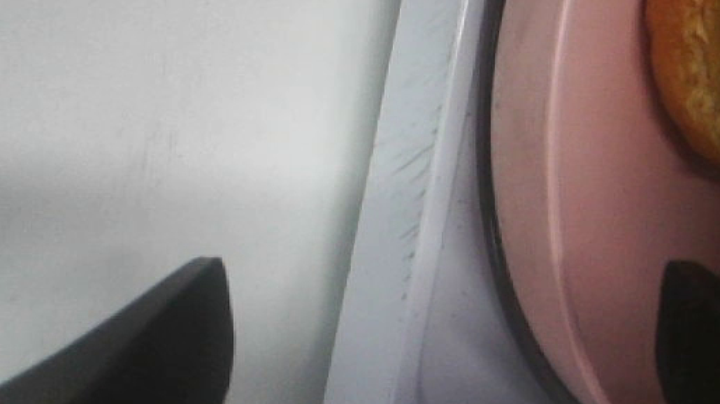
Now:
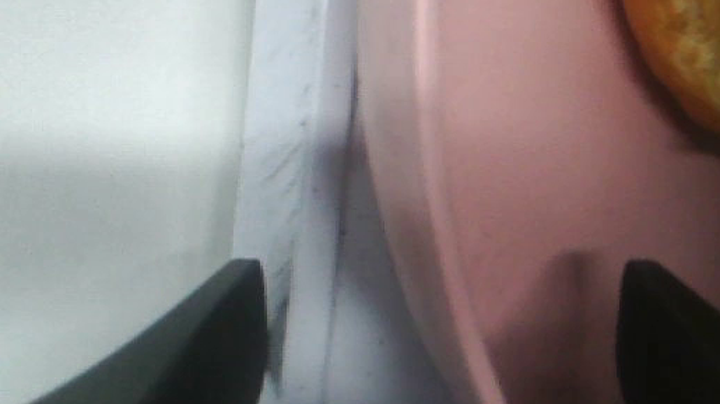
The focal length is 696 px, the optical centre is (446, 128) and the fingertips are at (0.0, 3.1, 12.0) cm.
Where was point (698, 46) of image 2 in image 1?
[704, 97]
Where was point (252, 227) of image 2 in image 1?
[381, 205]
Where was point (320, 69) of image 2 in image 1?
[449, 96]
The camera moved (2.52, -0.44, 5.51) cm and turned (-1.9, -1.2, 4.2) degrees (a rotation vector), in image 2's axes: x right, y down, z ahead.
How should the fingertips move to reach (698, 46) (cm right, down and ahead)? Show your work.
Same point in image 1: (704, 97)
Lens distortion: small
Corrected for the turn = (704, 97) rotated by (1.9, 1.2, -4.2) degrees = (718, 54)
Parallax in x = 718 - 698 = 20 px
Pixels from centre = 718 - 446 = 272 px
Depth = (focal length × move right - pixels from centre × move ahead) / parallax = (696 × 2.52 - 272 × 5.51) / 20 = (1753.92 - 1498.72) / 20 = 255.2 / 20 = 12.8 cm
Right of the camera = (x - centre x) × depth / focal length = (698 - 446) × 12.8 / 696 = 4.6 cm
Down from the camera = (y - centre y) × depth / focal length = (46 - 128) × 12.8 / 696 = -1.5 cm
Offset = (right, down, depth) - fingertips = (4.6, -1.5, 12.8) - (0.0, 3.1, 12.0) = (4.6, -4.6, 0.8) cm
Between the fingers? no
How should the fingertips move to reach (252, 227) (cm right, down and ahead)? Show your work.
Same point in image 1: (381, 205)
Lens distortion: small
Corrected for the turn = (381, 205) rotated by (1.9, 1.2, -4.2) degrees = (401, 186)
Parallax in x = 401 - 252 = 149 px
Pixels from centre = 401 - 446 = -45 px
Depth = (focal length × move right - pixels from centre × move ahead) / parallax = (696 × 2.52 - (-45) × 5.51) / 149 = (1753.92 - (-247.95)) / 149 = 2001.87 / 149 = 13.4 cm
Right of the camera = (x - centre x) × depth / focal length = (252 - 446) × 13.4 / 696 = -3.7 cm
Down from the camera = (y - centre y) × depth / focal length = (227 - 128) × 13.4 / 696 = 1.9 cm
Offset = (right, down, depth) - fingertips = (-3.7, 1.9, 13.4) - (0.0, 3.1, 12.0) = (-3.7, -1.2, 1.4) cm
Between the fingers? no
